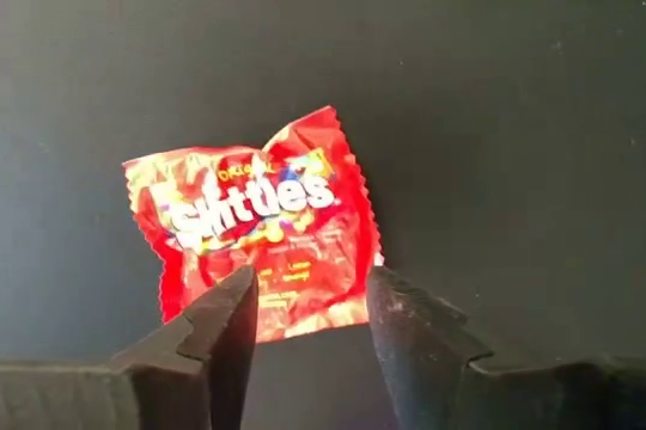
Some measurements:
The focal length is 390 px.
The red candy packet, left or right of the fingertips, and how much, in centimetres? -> 2.4 centimeters left
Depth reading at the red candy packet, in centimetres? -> 12.5 centimeters
